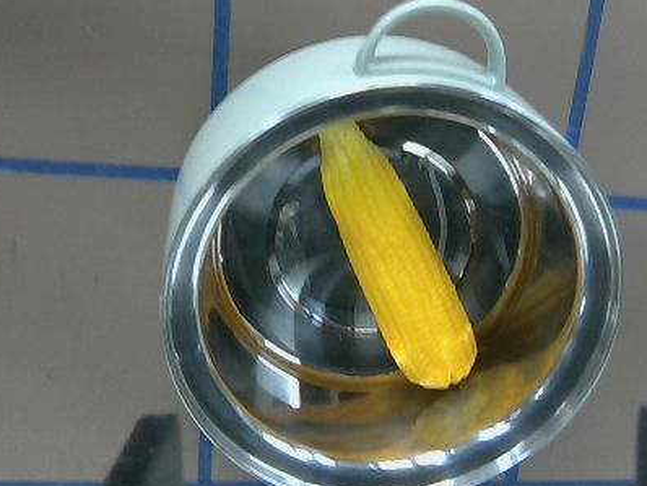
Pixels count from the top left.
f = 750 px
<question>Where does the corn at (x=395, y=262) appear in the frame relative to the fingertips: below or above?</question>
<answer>Above.</answer>
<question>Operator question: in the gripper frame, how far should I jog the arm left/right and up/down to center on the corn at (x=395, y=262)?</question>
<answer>1.6 centimetres to the right / 2.8 centimetres down.</answer>
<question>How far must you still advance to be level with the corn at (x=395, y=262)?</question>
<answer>~26.0 centimetres.</answer>
